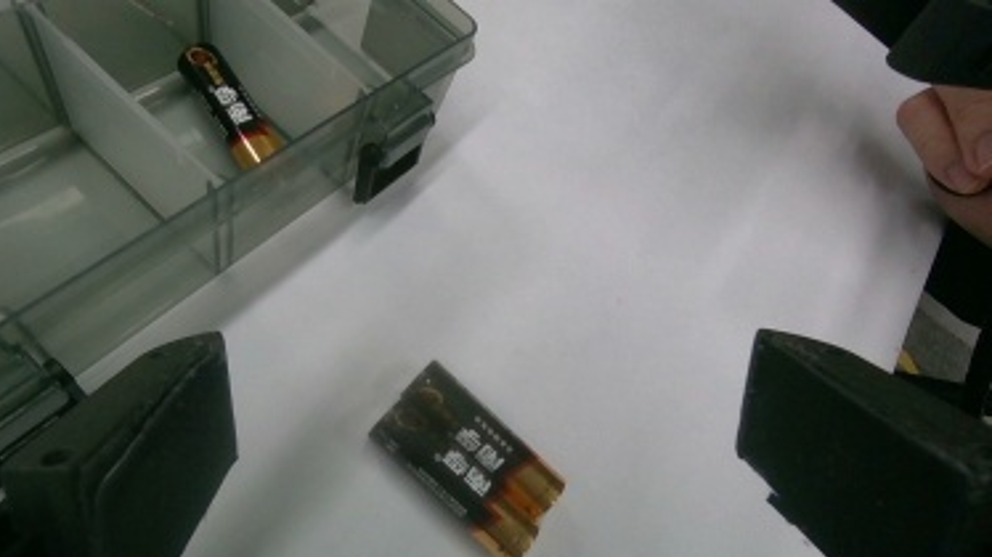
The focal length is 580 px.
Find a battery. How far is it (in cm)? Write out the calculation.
Location: (438, 431)
Opposite edges: (402, 396), (537, 525)
Apparent size = sqrt((537 - 402)**2 + (525 - 396)**2) = 187 px
Physical size ~ 4.8 cm
Distance = focal length * physical size / apparent size = 580 * 4.8 / 187 = 14.9 cm
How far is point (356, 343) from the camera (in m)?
0.166
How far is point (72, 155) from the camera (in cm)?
16.0
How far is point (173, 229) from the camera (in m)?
0.120
